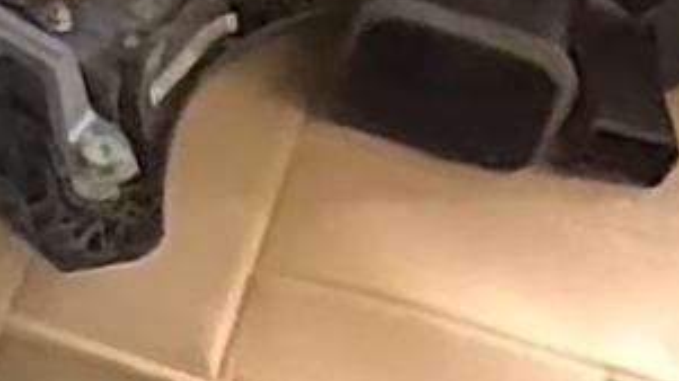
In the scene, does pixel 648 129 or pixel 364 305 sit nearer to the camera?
pixel 364 305

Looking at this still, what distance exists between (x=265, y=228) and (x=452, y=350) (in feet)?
0.275

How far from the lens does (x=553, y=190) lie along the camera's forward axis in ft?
2.216

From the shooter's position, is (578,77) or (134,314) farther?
(578,77)

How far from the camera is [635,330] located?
0.630 metres

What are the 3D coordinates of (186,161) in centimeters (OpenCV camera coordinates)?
(-5.9, -1.1, 64.5)

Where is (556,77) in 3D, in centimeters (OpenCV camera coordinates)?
(8.2, -4.3, 64.9)

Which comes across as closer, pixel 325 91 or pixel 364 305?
pixel 364 305

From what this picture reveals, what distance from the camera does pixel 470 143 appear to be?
2.214 feet

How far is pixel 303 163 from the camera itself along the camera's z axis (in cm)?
65.8

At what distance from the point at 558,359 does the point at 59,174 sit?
0.189 meters

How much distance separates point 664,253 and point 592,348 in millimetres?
61

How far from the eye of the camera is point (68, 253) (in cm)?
57.8

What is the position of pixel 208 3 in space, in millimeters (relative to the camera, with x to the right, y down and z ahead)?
(-48, -70, 620)

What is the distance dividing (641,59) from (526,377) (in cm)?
16.6

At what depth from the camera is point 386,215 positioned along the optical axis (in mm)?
649

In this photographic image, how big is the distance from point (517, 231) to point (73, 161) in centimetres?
18.5

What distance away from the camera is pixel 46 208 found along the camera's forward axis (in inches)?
23.11

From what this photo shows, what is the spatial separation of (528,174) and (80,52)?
196 millimetres

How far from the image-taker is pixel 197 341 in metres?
0.600

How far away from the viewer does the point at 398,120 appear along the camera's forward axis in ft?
2.228
